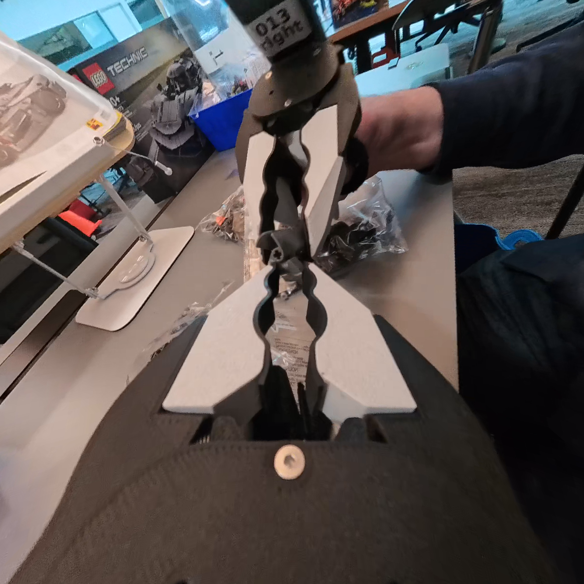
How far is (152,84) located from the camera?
550mm

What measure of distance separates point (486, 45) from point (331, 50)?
48.8 cm

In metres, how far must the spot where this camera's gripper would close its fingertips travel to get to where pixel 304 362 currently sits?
0.108

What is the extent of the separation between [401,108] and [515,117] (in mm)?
113

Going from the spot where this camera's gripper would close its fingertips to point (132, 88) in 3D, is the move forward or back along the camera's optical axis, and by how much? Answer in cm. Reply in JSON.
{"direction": "forward", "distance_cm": 36.6}

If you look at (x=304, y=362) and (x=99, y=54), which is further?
(x=99, y=54)

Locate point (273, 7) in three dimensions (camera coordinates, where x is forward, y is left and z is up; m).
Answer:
(0.153, 0.012, 0.177)

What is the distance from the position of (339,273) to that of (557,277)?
0.769ft

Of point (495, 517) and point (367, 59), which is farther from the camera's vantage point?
point (367, 59)

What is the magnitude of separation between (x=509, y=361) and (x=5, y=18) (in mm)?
7967

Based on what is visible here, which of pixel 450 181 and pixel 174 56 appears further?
pixel 174 56

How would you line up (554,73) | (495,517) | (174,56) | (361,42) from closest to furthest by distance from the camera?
(495,517) → (554,73) → (174,56) → (361,42)

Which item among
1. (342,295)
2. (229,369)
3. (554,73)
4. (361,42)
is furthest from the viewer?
(361,42)

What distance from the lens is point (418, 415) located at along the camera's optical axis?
62 millimetres

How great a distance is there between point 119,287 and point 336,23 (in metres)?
1.809

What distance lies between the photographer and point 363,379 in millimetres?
70

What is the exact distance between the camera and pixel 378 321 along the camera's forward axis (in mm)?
91

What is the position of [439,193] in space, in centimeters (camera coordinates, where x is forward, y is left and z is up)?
(28.4, -17.0, 11.4)

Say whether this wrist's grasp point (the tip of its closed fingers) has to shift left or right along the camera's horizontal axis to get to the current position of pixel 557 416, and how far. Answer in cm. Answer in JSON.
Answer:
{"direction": "right", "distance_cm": 25.4}

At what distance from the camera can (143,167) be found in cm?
56.8

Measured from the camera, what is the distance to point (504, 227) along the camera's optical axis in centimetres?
102.6

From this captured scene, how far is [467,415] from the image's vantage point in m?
0.061

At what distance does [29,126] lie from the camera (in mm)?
315

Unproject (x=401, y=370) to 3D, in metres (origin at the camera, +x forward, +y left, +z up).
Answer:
(0.073, -0.033, -0.023)

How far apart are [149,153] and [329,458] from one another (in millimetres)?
700

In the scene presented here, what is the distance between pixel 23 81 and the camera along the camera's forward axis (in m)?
0.328

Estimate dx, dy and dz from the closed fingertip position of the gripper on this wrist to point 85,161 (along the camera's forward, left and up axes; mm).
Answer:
(173, 275, 158)
